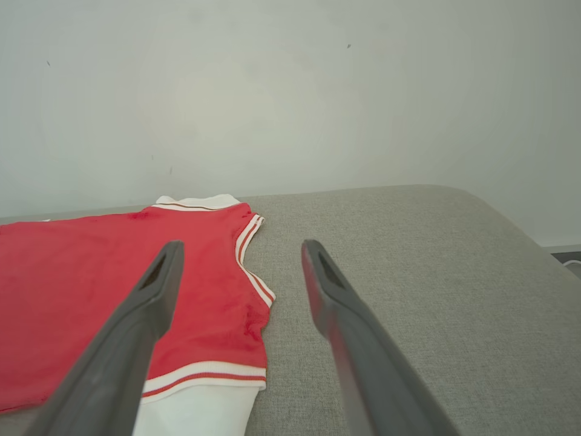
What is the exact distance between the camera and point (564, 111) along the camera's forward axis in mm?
609

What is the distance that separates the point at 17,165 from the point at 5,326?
529 millimetres

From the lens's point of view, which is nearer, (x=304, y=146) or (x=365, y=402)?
(x=365, y=402)

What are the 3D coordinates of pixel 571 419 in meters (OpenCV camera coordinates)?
(0.176, 0.126, 0.197)

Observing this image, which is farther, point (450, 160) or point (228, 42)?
point (450, 160)

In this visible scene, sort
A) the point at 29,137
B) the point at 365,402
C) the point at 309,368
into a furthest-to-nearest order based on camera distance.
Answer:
the point at 29,137, the point at 309,368, the point at 365,402

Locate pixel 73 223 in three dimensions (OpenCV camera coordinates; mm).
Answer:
(-327, 9, 407)

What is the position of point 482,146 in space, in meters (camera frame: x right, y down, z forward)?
(0.379, -0.142, 0.636)

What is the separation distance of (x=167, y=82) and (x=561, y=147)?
791mm

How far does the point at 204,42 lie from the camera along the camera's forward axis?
1.662 ft

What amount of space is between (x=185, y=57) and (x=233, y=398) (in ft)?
1.786

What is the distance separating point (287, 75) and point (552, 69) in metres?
0.476

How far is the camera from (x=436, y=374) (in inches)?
8.92

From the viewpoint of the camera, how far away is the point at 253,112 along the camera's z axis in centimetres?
57.2

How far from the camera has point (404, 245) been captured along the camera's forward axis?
0.352 metres

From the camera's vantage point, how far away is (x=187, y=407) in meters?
0.194

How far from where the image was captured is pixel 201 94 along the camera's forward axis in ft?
1.797

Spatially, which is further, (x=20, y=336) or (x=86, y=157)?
(x=86, y=157)

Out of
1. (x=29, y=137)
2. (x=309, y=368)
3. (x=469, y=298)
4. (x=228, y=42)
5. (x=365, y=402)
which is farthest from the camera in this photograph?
(x=29, y=137)

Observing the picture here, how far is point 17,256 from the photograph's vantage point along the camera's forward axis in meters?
0.340

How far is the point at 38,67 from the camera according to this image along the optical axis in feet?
1.633

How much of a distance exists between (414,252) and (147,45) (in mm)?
547

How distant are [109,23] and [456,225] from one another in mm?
636
